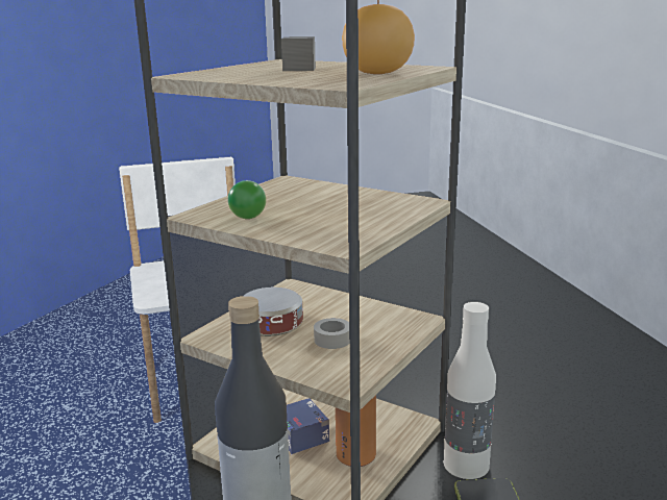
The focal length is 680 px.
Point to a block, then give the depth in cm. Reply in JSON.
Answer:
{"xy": [298, 53], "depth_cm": 77.9}

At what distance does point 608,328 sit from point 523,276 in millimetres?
267

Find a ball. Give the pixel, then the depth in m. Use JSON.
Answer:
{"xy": [247, 199], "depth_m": 0.774}

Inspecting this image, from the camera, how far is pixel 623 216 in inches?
49.79

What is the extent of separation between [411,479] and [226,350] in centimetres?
29.2

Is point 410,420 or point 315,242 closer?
point 315,242

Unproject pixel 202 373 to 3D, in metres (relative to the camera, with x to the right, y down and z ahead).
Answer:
(-0.219, 0.206, 1.135)

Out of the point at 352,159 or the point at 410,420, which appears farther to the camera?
the point at 410,420

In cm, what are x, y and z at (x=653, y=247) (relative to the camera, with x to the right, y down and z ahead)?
(56.4, -0.5, 119.6)

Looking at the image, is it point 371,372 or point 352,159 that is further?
point 371,372

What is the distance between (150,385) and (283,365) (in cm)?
171.9

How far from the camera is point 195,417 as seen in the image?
1.018 m

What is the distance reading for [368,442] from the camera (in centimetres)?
86.7

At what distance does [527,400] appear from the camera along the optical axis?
1.043 m

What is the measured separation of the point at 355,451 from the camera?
0.745 metres

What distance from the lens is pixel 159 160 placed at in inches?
30.70

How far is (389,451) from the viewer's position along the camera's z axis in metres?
0.909

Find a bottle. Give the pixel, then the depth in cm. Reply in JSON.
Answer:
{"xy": [251, 416], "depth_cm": 69.0}

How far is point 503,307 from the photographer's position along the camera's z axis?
4.427 feet

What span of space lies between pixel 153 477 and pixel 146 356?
40.7cm
